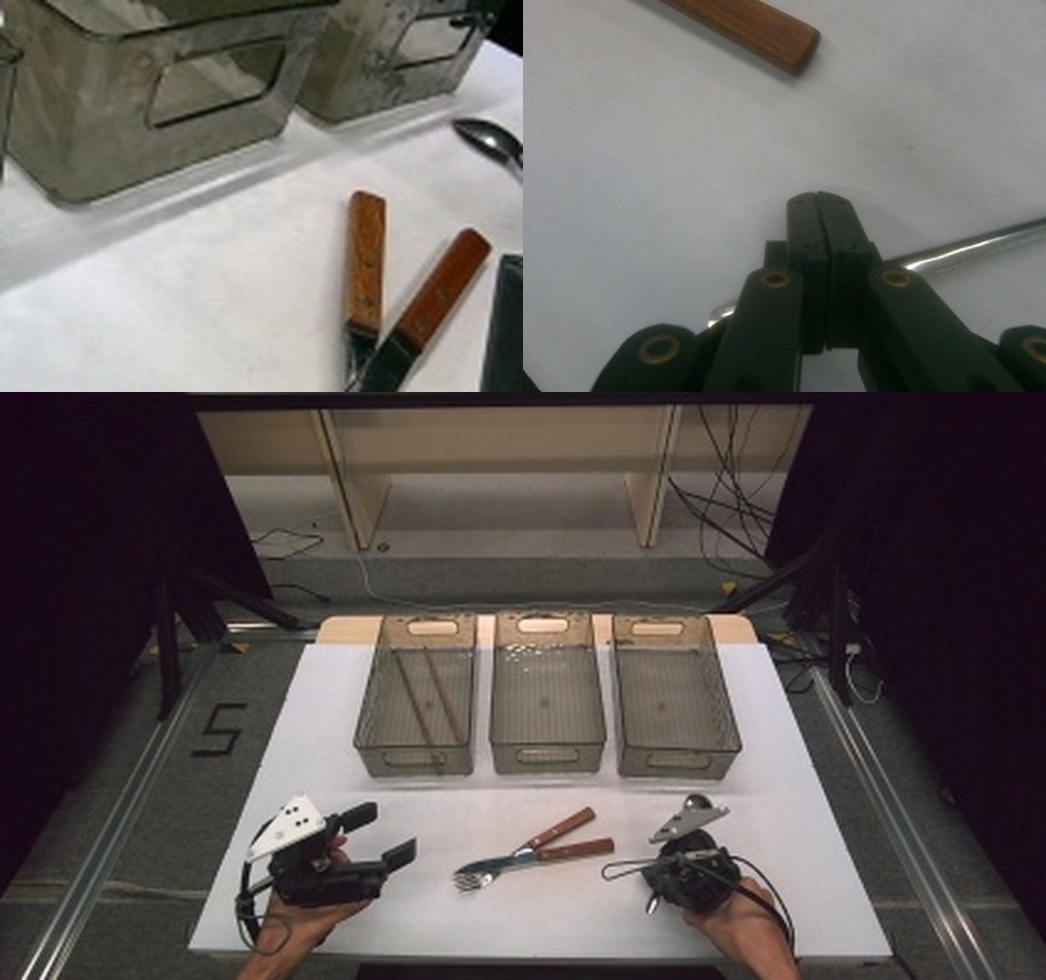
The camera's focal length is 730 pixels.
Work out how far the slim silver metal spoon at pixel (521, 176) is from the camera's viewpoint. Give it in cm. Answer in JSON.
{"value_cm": 44.6}
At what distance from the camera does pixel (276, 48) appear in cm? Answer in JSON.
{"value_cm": 36.1}
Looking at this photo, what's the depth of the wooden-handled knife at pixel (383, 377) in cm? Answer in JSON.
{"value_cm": 25.4}
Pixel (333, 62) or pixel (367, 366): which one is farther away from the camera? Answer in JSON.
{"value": "pixel (333, 62)"}
